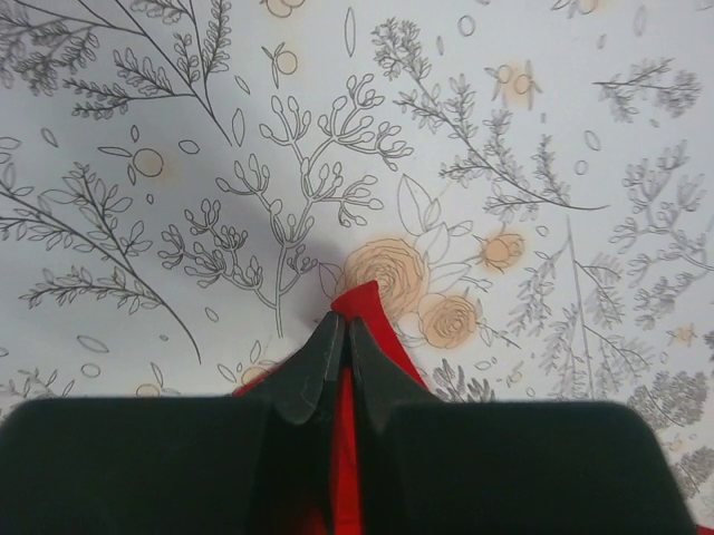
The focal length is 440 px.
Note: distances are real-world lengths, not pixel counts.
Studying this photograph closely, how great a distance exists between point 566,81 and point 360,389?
151 millimetres

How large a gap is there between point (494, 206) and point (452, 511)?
16.7 cm

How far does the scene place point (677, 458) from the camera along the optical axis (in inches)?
11.72

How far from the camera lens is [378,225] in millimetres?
170

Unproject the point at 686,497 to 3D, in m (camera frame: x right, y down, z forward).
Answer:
(0.252, 0.168, 0.322)

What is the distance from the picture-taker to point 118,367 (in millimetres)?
163

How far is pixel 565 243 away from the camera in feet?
0.649

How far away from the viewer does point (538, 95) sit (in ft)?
0.546

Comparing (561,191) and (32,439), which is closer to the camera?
(32,439)

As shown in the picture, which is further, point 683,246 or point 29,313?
point 683,246

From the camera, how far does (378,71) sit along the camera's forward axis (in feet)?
0.484

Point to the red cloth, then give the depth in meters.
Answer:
(364, 301), 0.175 meters

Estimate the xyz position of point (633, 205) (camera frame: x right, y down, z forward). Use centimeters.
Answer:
(13.2, -3.1, 20.0)

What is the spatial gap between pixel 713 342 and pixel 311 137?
0.269 metres

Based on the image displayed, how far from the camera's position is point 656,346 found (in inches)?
9.63

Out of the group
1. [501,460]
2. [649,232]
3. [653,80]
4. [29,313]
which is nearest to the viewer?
[501,460]

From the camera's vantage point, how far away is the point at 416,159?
163mm

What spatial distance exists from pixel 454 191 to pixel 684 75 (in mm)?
111
